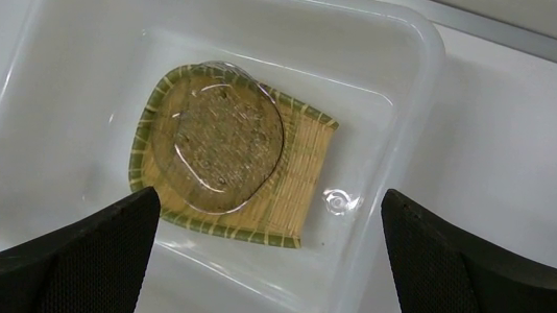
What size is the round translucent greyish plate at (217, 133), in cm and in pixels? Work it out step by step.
Physical span ≈ 14.1 cm
Edges: (171, 185), (262, 87)
Span in the image = √((262 − 171)² + (185 − 87)²) = 134 px
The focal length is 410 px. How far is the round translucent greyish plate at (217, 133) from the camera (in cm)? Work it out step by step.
Distance = focal length × physical span ÷ span in the image = 410 × 14.1 ÷ 134 = 43.1 cm
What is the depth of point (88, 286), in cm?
9.6
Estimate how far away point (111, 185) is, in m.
0.494
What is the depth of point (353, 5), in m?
0.307
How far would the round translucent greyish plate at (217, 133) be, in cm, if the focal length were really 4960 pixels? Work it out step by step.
Distance = focal length × physical span ÷ span in the image = 4960 × 14.1 ÷ 134 = 521.9 cm
